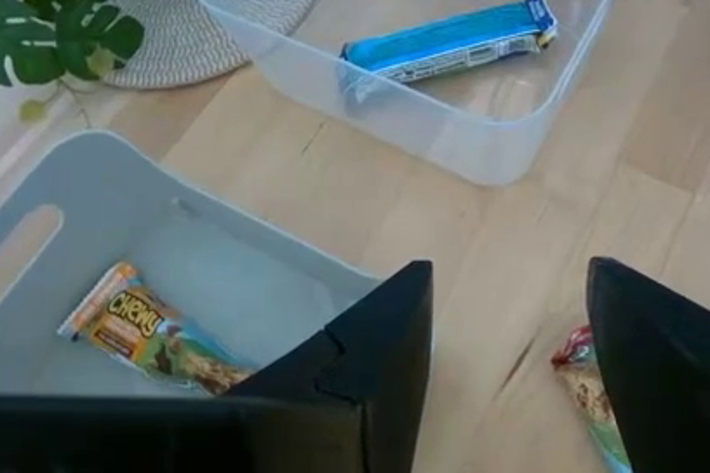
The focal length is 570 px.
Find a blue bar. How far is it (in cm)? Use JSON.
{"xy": [449, 40], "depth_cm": 33.1}
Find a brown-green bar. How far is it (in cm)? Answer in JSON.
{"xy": [140, 327], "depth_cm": 27.3}
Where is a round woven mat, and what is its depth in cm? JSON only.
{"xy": [188, 26], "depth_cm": 37.7}
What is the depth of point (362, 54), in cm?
33.3
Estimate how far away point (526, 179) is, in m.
0.319
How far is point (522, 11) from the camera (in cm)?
34.1
